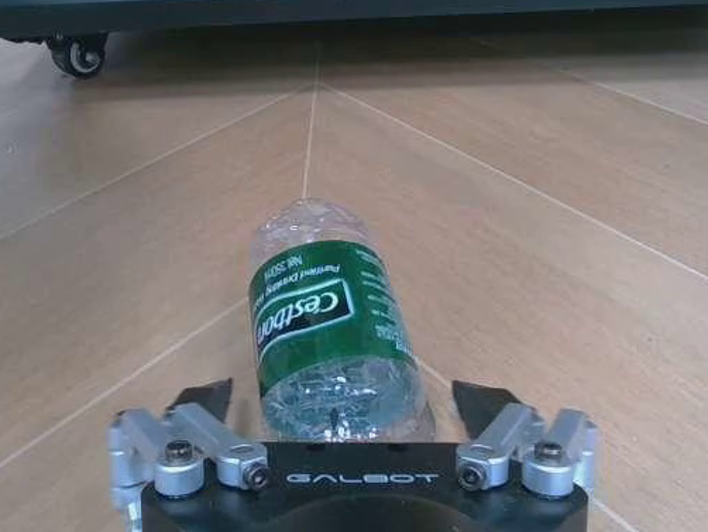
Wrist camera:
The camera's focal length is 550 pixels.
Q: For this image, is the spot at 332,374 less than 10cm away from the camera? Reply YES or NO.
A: NO
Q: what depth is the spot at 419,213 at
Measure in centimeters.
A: ~32.7cm
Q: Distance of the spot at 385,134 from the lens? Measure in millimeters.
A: ~388mm
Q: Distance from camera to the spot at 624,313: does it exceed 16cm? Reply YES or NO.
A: YES
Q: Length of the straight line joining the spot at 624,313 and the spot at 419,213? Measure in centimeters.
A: ~11.9cm
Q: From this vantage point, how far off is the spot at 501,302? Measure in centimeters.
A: ~27.8cm
